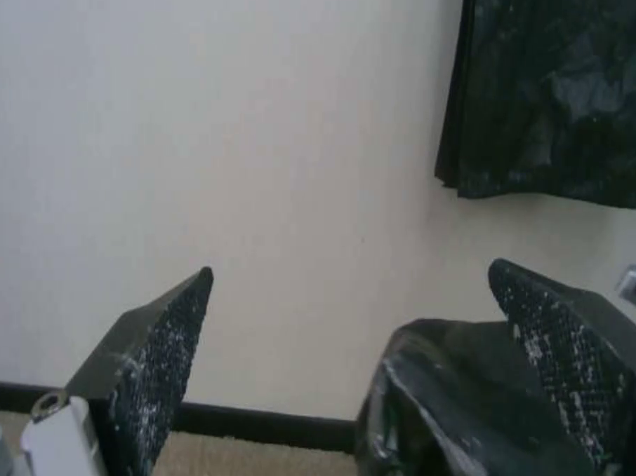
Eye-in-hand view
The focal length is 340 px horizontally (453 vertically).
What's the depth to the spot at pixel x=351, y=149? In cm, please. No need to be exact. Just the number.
53
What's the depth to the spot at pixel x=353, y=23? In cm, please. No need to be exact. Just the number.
47
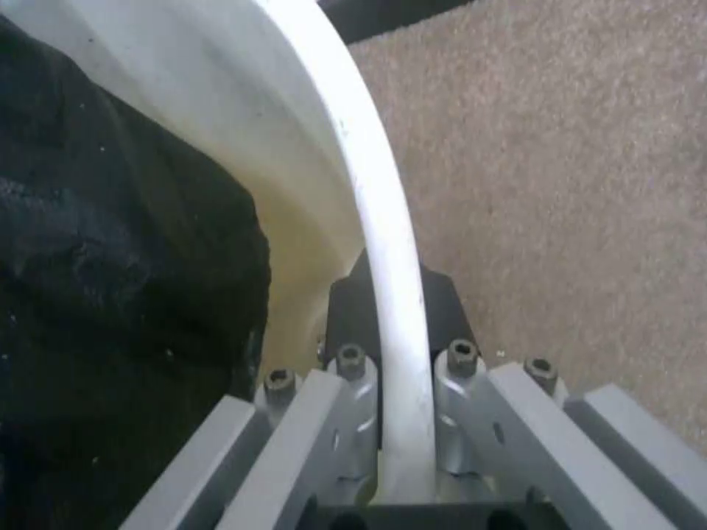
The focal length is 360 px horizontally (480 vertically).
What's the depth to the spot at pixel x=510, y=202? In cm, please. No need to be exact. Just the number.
34
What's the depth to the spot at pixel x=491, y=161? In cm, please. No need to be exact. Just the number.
35
